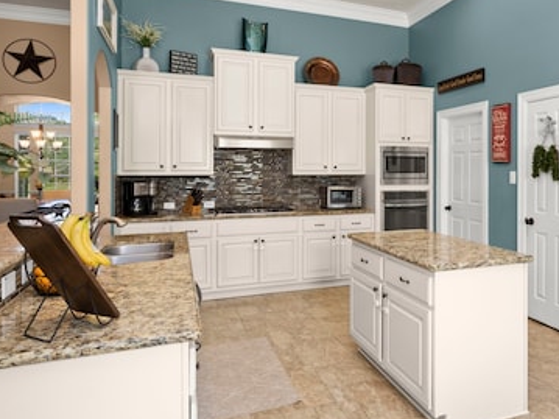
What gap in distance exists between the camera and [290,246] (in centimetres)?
496

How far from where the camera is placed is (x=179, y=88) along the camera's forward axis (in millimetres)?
4816

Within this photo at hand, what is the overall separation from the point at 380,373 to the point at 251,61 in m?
3.42

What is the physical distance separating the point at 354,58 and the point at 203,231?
2826 millimetres

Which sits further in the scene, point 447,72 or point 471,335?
point 447,72

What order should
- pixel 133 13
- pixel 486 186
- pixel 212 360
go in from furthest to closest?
1. pixel 133 13
2. pixel 486 186
3. pixel 212 360

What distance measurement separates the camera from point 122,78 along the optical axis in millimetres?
4656

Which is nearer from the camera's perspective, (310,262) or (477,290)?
(477,290)

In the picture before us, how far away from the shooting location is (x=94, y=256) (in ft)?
6.03

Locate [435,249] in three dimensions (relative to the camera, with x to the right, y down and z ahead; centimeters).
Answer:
(88, 23, 245)

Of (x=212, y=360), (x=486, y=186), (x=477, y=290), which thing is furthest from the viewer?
(x=486, y=186)

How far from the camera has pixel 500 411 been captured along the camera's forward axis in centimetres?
230

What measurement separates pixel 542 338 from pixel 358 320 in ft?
5.01

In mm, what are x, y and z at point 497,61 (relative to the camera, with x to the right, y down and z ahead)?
(2097, -1427, 3946)

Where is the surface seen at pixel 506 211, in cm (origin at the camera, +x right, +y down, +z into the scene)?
(213, 2, 392)

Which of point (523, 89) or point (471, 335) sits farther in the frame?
point (523, 89)

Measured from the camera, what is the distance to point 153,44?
4.91m

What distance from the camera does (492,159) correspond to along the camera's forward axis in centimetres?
407

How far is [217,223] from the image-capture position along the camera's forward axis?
15.7 feet

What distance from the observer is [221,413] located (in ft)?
8.73

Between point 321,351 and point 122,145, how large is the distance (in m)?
2.84

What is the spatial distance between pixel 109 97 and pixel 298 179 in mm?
2188

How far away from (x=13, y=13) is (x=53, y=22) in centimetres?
41
